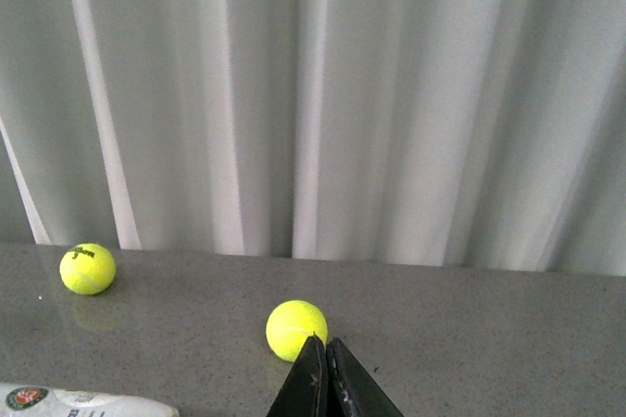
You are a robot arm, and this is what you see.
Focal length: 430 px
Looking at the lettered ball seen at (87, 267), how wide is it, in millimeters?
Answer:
70
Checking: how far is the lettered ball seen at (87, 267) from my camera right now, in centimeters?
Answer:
55.8
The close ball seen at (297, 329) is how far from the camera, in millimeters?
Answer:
454
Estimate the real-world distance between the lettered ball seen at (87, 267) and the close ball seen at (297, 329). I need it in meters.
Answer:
0.293
